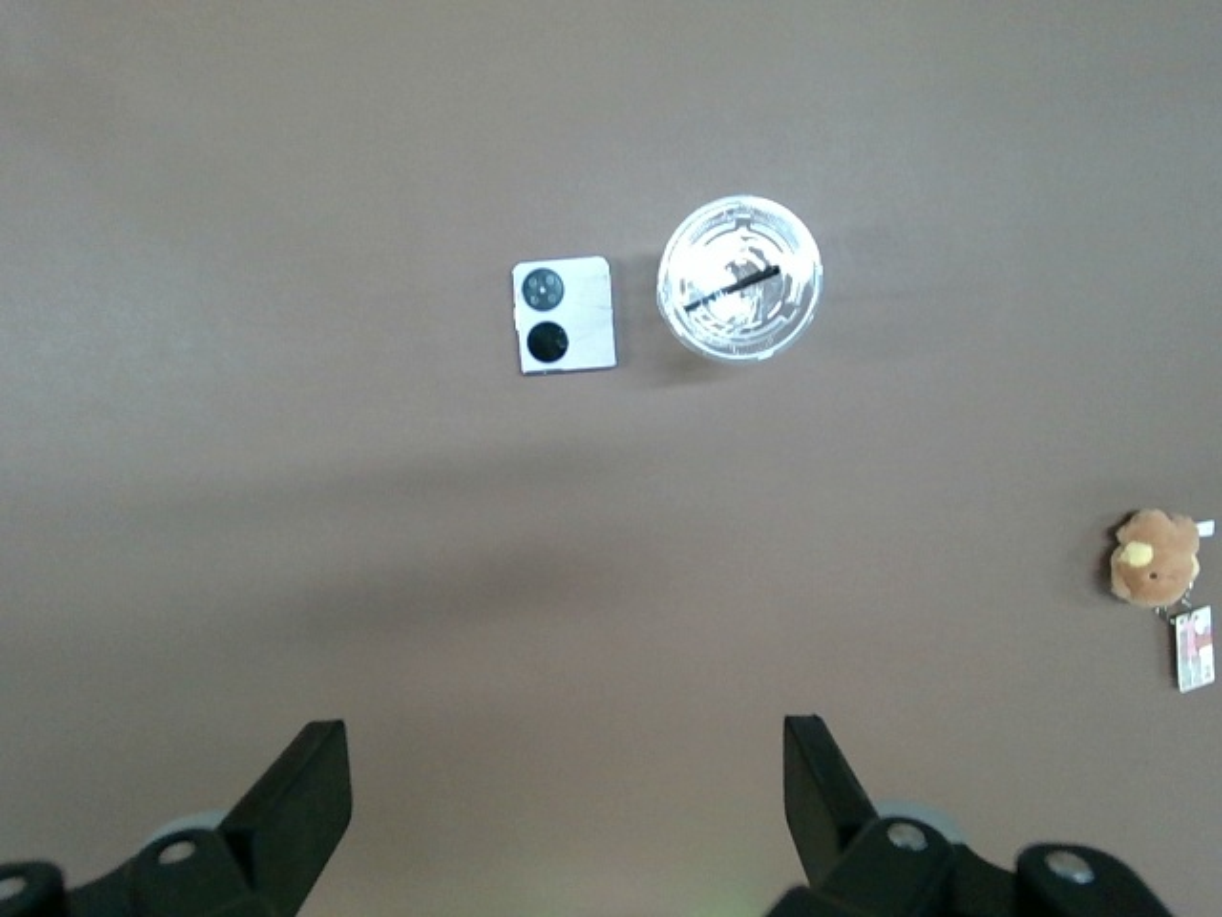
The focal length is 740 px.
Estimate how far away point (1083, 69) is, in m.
0.547
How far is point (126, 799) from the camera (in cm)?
65.1
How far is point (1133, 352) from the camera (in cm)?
58.1
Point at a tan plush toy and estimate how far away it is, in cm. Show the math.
Pixel: (1156, 568)
Opposite edges: (1155, 511), (1155, 606)
Span in pixels = 606 − 511 = 95 px
Real span ≈ 7.6 cm
Distance = focal length × real span ÷ span in pixels = 740 × 7.6 ÷ 95 = 59.2 cm
